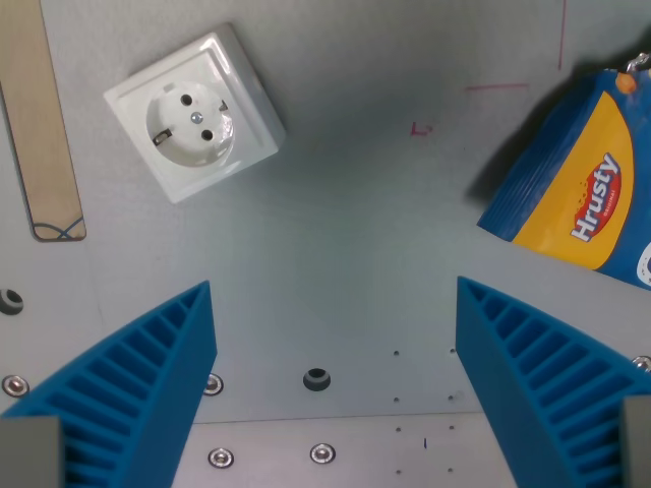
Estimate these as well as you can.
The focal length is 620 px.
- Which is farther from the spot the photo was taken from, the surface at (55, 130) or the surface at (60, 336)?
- The surface at (60, 336) is deeper.
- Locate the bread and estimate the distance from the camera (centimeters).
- I can't tell, because I don't see any bread.
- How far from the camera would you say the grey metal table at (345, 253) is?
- The grey metal table at (345, 253) sits about 37.9 centimeters away.
